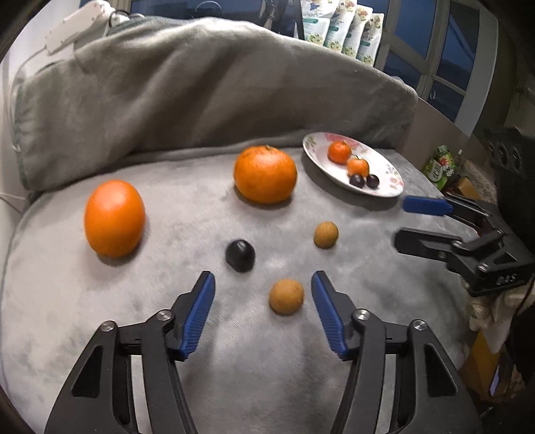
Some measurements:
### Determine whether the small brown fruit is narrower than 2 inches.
Yes.

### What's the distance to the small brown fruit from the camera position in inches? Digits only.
5.5

